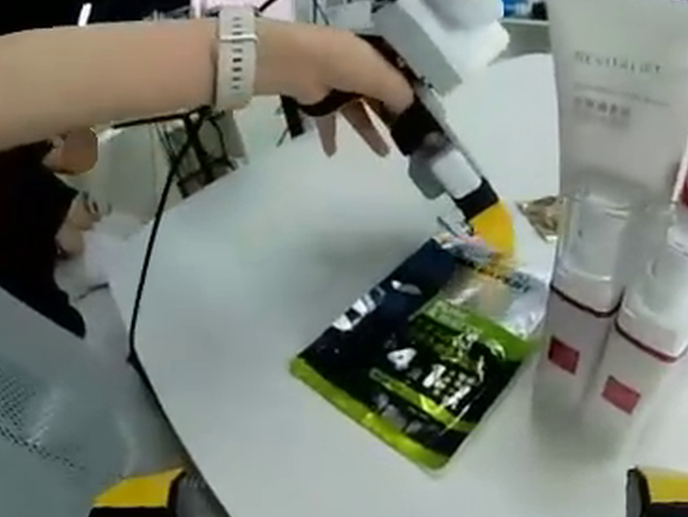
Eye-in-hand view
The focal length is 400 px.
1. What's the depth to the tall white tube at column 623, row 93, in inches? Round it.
4 in, roughly.
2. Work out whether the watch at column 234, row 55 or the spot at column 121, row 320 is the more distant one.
Looks like the spot at column 121, row 320.
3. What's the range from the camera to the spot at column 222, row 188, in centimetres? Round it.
53 cm or so.
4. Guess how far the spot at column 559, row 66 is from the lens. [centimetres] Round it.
About 12 cm.
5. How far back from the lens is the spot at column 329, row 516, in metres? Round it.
Around 0.16 m.
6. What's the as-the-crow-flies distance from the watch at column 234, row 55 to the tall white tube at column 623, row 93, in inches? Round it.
Just about 7 in.
